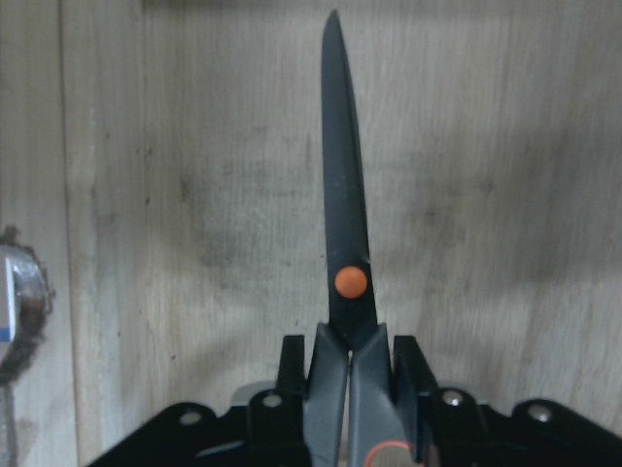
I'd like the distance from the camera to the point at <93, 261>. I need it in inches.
5.7 in from the camera.

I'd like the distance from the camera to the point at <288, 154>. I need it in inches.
6.7 in from the camera.

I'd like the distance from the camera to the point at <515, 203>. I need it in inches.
6.7 in from the camera.

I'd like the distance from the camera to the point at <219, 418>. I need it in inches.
4.4 in from the camera.

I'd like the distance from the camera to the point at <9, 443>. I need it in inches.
4.9 in from the camera.

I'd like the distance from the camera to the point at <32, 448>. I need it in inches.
5.1 in from the camera.

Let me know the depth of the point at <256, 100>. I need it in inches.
6.6 in, roughly.

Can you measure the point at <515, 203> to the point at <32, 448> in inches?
It comes to 7.0 in.

